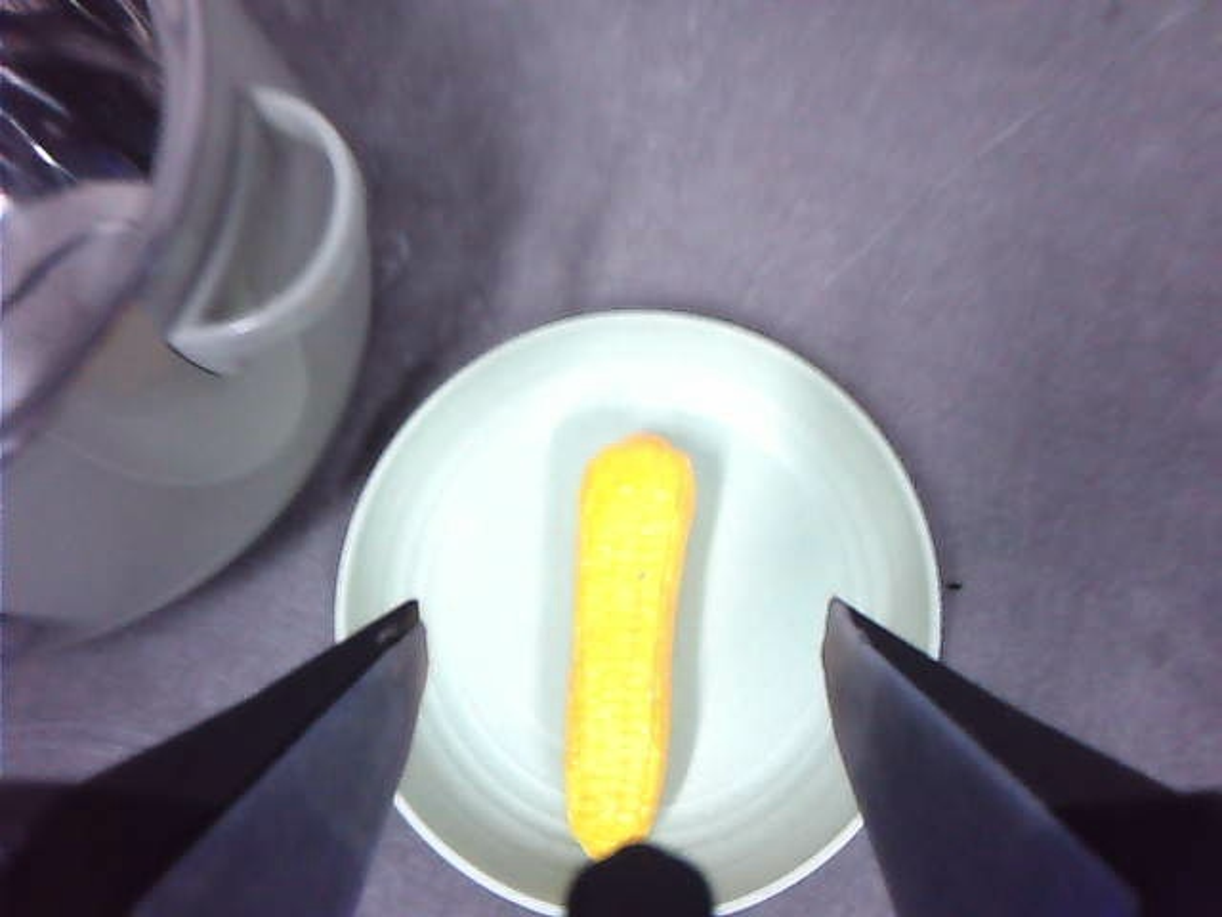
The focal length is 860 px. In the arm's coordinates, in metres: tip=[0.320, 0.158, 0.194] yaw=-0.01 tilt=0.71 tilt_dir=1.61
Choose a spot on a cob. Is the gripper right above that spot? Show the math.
Cob: at (627, 642)
Where the gripper would land: (640, 689)
Offset right in the picture ≈ -0.004 m
Offset up in the picture ≈ 0.014 m
Picture right, in the arm's axes = (cos(yaw), sin(yaw)) = (cos(-0.01), sin(-0.01)) = (1.000, -0.010)
Picture up, in the arm's axes = (-sin(yaw), cos(yaw)) = (0.010, 1.000)
Move = offset right × picture right + offset up × picture up = -0.004 × (1.000, -0.010) + 0.014 × (0.010, 1.000) = (-0.004, 0.014) m
New position = tip + move = (0.320, 0.158) + (-0.004, 0.014) = (0.316, 0.172) m
Distance to move = √((-0.004)² + 0.014²) = 0.015 m
Lined up (within 0.02 m)? 0.015 < 0.02, so yes
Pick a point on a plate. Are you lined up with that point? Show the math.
Plate: at (459, 518)
Where the gripper would land: (640, 689)
Offset right in the picture ≈ -0.068 m
Offset up in the picture ≈ 0.062 m
Picture right, in the arm's axes = (cos(yaw), sin(yaw)) = (cos(-0.01), sin(-0.01)) = (1.000, -0.010)
Picture up, in the arm's axes = (-sin(yaw), cos(yaw)) = (0.010, 1.000)
Move = offset right × picture right + offset up × picture up = -0.068 × (1.000, -0.010) + 0.062 × (0.010, 1.000) = (-0.067, 0.063) m
New position = tip + move = (0.320, 0.158) + (-0.067, 0.063) = (0.253, 0.221) m
Distance to move = √((-0.067)² + 0.063²) = 0.092 m
Lined up (within 0.02 m)? 0.092 ≥ 0.02, so no
